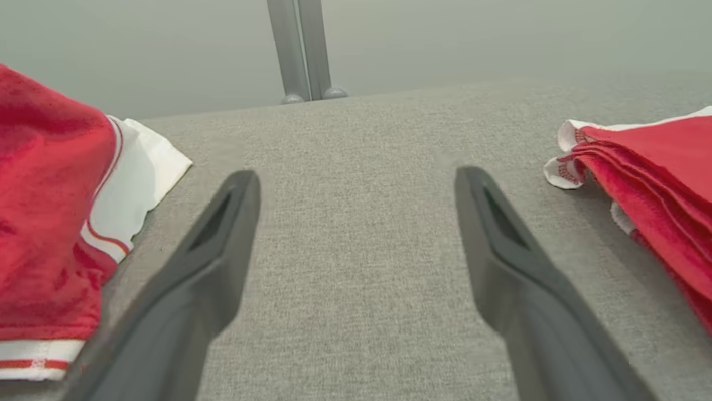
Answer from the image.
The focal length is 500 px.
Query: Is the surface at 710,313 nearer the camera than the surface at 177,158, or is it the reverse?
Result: surface at 710,313
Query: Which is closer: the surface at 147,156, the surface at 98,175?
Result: surface at 98,175
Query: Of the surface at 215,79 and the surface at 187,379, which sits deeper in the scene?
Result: surface at 215,79
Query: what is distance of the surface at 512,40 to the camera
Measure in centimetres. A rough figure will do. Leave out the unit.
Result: 71
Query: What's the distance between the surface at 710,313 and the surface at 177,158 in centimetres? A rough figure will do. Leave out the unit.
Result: 31
